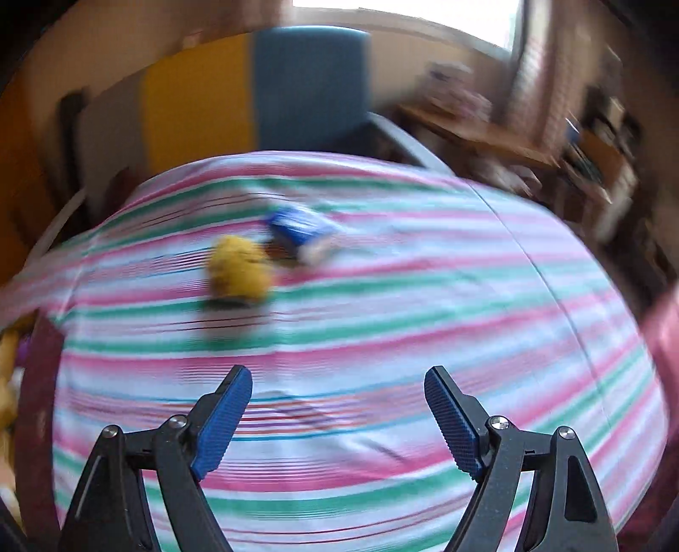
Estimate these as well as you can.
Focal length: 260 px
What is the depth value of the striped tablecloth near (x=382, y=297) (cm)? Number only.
23.9
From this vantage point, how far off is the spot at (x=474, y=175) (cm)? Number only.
74.6
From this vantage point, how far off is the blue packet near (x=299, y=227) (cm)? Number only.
26.0
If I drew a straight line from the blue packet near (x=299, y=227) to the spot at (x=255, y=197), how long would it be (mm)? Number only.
98
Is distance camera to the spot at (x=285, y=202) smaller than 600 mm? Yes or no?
Yes
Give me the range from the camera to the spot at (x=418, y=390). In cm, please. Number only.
18.3
